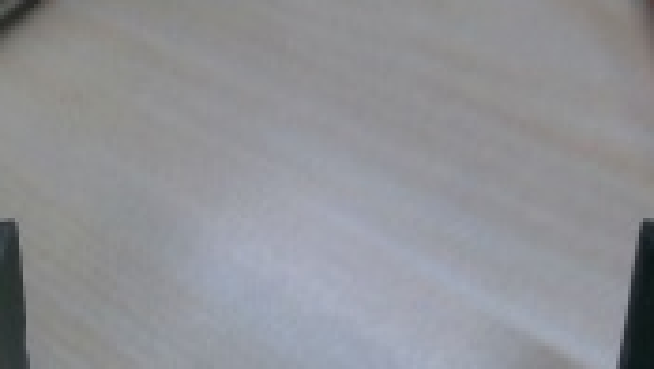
Prompt: Which is at a greater distance from the camera, pixel (1, 265) or pixel (238, 367)? Format: JSON
Response: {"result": "pixel (238, 367)"}

Prompt: Give the depth of pixel (310, 118) relative to the camera. Use centimeters. Format: JSON
Response: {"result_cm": 14.6}

Prompt: dist pixel (1, 265) to pixel (310, 118) (centimeters)? Format: JSON
Response: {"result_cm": 7.1}

